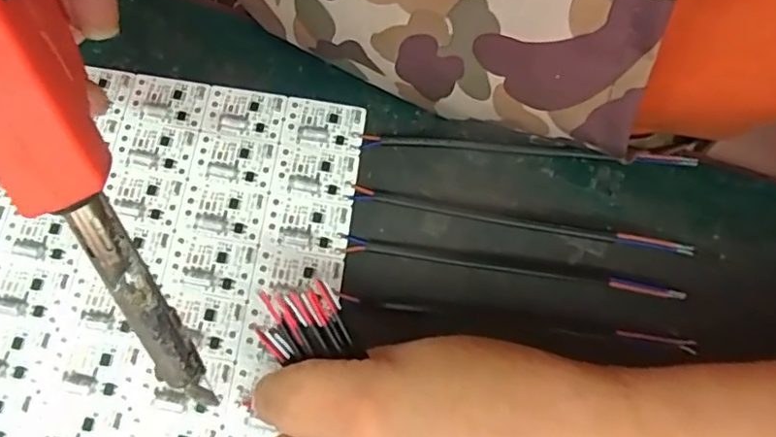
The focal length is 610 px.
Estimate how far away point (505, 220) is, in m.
0.27
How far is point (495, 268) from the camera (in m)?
0.27
